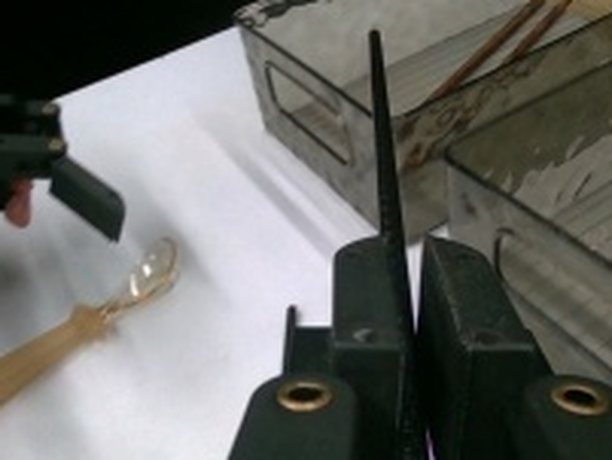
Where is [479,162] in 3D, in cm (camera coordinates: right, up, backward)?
(7.2, 2.8, -27.1)

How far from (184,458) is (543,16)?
37.5cm

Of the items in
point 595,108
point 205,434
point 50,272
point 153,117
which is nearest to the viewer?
point 205,434

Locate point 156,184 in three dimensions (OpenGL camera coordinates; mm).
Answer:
(-89, 27, -405)

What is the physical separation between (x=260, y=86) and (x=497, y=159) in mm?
167

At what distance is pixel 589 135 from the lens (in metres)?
0.304

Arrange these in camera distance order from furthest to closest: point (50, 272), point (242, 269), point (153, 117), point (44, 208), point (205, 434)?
point (153, 117) → point (44, 208) → point (50, 272) → point (242, 269) → point (205, 434)

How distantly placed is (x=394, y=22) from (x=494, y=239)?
237mm

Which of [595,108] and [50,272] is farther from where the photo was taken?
[50,272]

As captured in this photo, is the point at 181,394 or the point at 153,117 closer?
the point at 181,394

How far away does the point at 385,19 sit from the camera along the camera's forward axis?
0.434 meters

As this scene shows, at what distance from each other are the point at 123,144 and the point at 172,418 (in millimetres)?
221

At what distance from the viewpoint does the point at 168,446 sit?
27.1 cm

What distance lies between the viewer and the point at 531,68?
299 mm

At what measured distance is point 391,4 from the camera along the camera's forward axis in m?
0.431

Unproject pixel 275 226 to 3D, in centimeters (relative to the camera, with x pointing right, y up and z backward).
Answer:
(-1.6, 0.1, -35.7)

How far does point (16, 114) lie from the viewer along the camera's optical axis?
0.303 meters

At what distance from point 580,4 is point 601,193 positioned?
0.668 feet

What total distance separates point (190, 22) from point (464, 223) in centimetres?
51.1

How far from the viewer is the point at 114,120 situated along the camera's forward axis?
46.8cm

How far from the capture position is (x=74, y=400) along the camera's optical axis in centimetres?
29.6

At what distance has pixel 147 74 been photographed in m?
0.507

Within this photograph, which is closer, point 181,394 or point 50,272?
point 181,394
